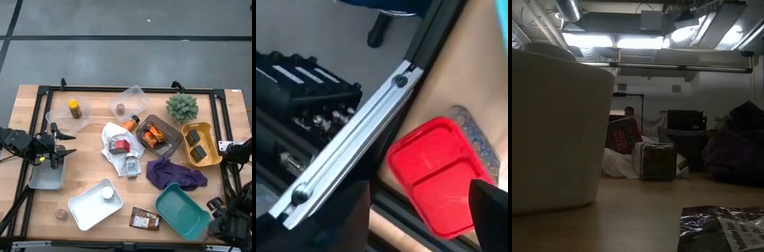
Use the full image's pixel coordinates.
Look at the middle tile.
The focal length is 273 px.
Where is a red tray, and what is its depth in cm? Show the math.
Position in the image: (440, 175)
Edge pixels: (409, 200), (478, 158)
Apparent size = sqrt((478 - 409)**2 + (200 - 158)**2) = 81 px
Actual size ~ 4.9 cm
Distance from the camera = focal length * actual size / apparent size = 273 * 4.9 / 81 = 16.5 cm
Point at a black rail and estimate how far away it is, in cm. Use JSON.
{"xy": [432, 33], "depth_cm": 21.8}
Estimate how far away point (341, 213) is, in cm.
7.5
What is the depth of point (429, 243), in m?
0.237
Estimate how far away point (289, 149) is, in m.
0.269
